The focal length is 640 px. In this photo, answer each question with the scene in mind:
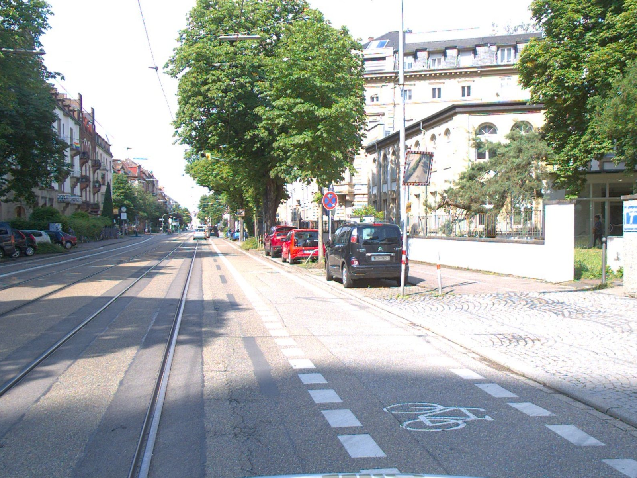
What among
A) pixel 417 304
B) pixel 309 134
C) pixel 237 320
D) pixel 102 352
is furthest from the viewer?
pixel 309 134

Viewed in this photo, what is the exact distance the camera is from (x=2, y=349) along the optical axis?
27.7 feet

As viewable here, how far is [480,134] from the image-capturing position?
37.1 metres

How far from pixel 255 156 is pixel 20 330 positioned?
32572 millimetres

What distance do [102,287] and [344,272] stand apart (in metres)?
6.43

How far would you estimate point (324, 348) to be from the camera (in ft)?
27.8

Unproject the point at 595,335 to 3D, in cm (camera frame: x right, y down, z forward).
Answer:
(426, 141, 976)

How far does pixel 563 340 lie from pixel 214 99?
95.2 feet

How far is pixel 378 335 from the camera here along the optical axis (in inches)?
386

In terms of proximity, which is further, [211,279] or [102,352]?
[211,279]

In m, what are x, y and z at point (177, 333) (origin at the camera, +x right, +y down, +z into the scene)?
(-2.10, 1.34, 9.64)

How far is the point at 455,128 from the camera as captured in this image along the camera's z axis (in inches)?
1475

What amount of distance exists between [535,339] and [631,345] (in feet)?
4.39

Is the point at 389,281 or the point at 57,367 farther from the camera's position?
the point at 389,281

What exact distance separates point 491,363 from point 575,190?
76.3ft

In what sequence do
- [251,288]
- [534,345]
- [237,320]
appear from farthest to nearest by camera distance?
[251,288] > [237,320] > [534,345]

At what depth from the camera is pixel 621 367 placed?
758 centimetres

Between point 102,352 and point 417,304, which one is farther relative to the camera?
point 417,304

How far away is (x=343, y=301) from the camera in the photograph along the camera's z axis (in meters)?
14.6

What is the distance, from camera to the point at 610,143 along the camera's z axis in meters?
26.1

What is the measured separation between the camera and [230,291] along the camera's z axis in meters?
16.1

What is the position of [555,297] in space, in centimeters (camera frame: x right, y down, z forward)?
(514, 120, 1376)

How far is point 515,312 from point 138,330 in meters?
6.90
